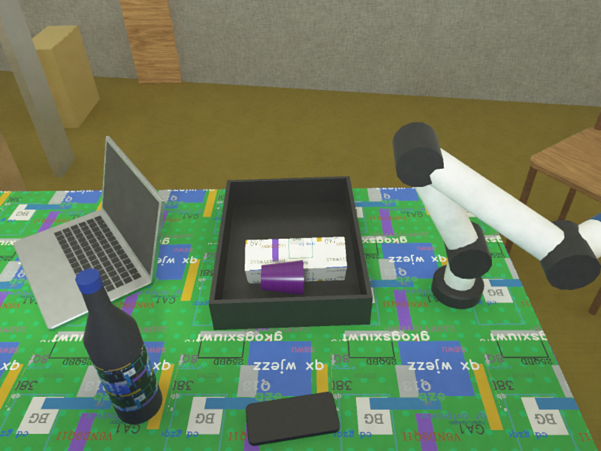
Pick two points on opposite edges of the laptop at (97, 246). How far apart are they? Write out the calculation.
Real span ≈ 33.2 cm
Edge pixels: (41, 311), (151, 185)
Span in the image = √((151 - 41)² + (311 - 185)²) = 167 px
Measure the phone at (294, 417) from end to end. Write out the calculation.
Real span ≈ 14.5 cm
Edge pixels: (247, 425), (336, 411)
Span in the image = √((336 - 247)² + (425 - 411)²) = 90 px
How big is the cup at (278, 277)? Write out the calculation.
Real span ≈ 7.9 cm
Edge pixels: (261, 277), (303, 277)
Span in the image = 303 - 261 = 42 px
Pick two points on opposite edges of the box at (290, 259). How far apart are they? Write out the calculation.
Real span ≈ 20.2 cm
Edge pixels: (244, 261), (345, 258)
Span in the image = √((345 - 244)² + (261 - 258)²) = 101 px
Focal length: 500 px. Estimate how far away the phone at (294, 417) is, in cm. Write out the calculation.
Distance from the camera = focal length · real span / span in the image = 500 · 14.5 / 90 = 80.6 cm
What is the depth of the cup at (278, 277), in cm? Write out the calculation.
Distance from the camera = focal length · real span / span in the image = 500 · 7.9 / 42 = 94.0 cm
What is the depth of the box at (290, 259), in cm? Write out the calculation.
Distance from the camera = focal length · real span / span in the image = 500 · 20.2 / 101 = 100.0 cm
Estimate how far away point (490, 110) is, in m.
3.054
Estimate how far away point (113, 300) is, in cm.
100.6
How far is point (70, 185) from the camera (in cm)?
252.0
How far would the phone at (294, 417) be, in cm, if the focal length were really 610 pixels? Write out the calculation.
Distance from the camera = focal length · real span / span in the image = 610 · 14.5 / 90 = 98.3 cm
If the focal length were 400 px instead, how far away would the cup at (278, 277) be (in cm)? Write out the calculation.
Distance from the camera = focal length · real span / span in the image = 400 · 7.9 / 42 = 75.2 cm
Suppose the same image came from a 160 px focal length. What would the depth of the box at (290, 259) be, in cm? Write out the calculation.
Distance from the camera = focal length · real span / span in the image = 160 · 20.2 / 101 = 32.0 cm
